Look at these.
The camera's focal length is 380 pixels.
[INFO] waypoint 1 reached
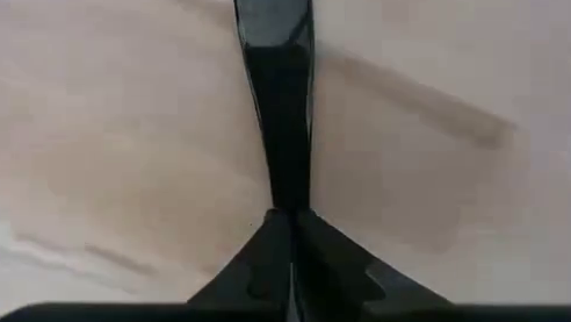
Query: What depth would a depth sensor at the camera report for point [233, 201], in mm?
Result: 115 millimeters
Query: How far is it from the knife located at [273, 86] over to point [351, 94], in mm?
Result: 22 millimeters
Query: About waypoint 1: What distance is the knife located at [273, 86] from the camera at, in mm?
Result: 106 millimeters
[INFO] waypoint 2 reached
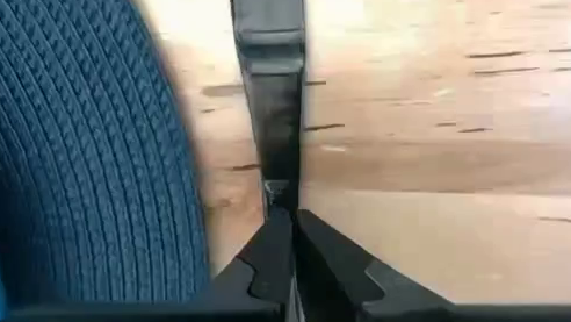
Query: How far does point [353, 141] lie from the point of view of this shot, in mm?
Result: 113 millimeters
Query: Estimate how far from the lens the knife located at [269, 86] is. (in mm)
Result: 110 millimeters
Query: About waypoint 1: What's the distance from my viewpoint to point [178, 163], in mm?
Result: 113 millimeters
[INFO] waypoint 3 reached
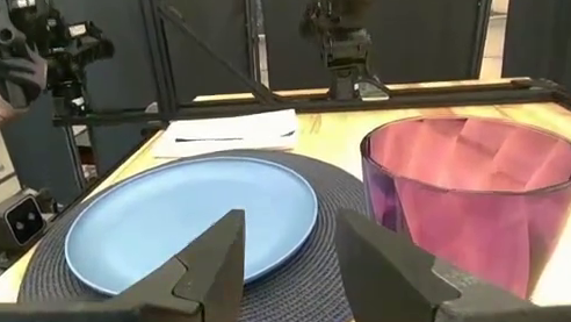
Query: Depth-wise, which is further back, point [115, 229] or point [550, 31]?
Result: Point [550, 31]
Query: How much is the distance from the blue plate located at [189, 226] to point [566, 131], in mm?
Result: 552 millimeters
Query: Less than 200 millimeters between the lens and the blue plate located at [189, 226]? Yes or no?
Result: No
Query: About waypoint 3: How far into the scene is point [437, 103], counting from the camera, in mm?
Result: 735 millimeters
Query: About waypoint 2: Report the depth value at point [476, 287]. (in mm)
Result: 119 millimeters
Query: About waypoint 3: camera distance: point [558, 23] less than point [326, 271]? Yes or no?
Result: No
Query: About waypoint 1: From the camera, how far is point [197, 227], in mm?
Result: 117 millimeters
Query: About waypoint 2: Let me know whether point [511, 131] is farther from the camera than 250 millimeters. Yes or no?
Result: No
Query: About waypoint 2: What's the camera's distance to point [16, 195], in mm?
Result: 114 millimeters
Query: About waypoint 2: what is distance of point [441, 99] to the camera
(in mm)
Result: 110 millimeters
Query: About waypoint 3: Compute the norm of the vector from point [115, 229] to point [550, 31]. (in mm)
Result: 1588 millimeters
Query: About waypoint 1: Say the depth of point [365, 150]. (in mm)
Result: 111 millimeters
